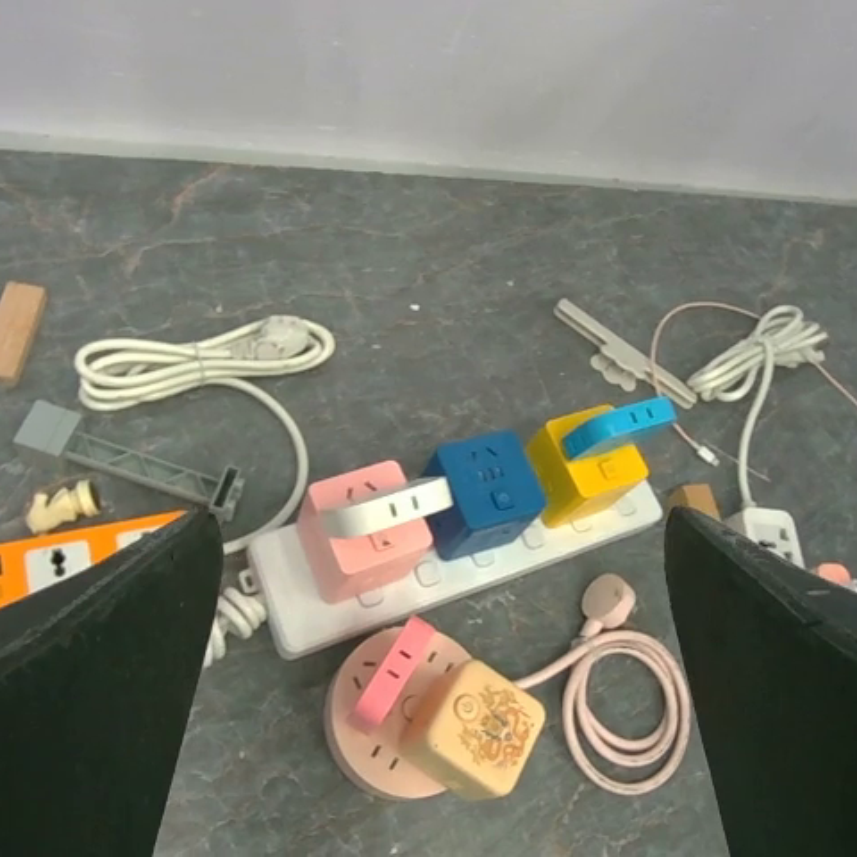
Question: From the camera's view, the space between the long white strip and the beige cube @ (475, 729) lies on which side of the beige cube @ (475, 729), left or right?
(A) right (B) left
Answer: B

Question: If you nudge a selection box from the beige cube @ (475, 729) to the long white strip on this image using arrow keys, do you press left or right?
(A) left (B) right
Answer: A

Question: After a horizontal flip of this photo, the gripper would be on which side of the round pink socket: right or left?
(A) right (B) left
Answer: B

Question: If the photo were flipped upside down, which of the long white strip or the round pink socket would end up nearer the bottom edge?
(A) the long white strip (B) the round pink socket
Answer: A

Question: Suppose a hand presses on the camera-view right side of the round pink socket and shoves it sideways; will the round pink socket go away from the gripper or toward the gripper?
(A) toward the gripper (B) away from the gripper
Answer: B

